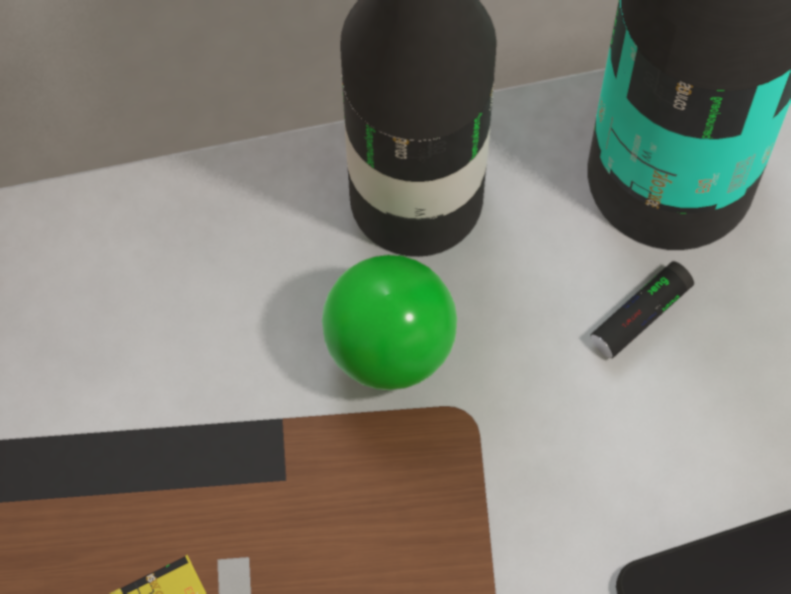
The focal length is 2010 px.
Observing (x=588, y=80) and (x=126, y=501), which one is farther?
(x=588, y=80)

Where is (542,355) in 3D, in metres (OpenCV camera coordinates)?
(0.063, 0.025, 0.867)

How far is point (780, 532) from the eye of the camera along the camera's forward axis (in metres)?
0.83

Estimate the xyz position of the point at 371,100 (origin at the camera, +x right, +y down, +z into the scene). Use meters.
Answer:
(-0.009, -0.074, 0.760)

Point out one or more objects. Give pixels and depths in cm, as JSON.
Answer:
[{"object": "ball", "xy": [390, 322], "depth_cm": 81.4}]

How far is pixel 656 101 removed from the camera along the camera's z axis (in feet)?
2.53

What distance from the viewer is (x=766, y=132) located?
79.6cm

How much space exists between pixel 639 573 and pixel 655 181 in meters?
0.16

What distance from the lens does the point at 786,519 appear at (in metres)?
0.83

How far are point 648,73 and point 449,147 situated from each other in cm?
8.4

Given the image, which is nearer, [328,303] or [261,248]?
[328,303]

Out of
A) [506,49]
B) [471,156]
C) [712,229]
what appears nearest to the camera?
[471,156]

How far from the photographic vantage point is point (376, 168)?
0.81 meters

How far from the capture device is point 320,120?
136.2cm

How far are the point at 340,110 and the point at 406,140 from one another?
22.93 inches

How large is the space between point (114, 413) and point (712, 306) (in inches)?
10.35

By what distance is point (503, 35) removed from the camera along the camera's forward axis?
1.31m

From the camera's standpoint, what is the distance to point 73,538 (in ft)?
2.75
